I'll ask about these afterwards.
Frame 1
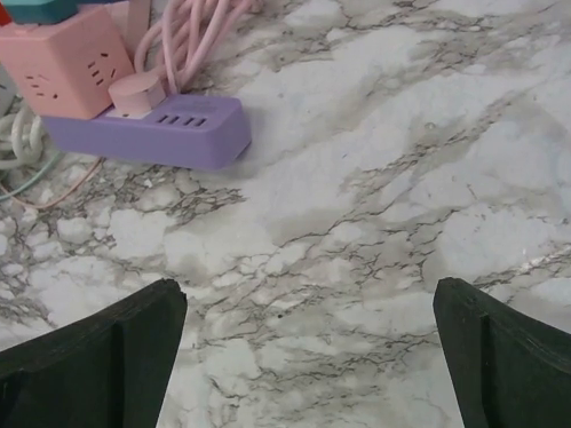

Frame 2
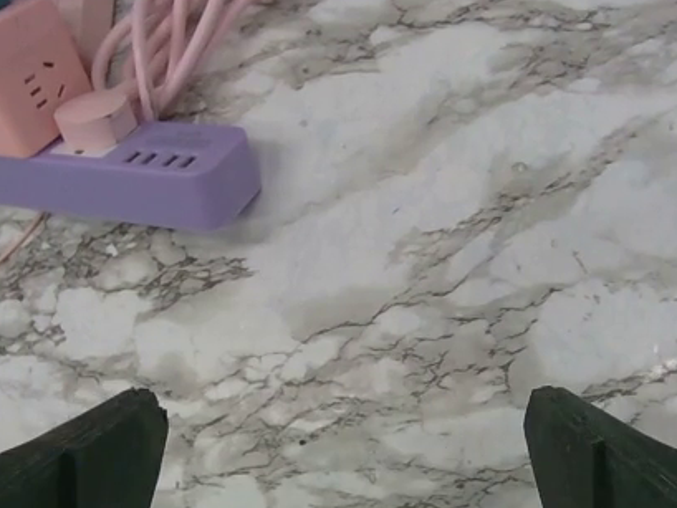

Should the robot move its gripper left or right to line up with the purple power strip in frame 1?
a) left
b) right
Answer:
a
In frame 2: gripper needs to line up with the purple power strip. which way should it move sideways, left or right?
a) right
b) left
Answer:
b
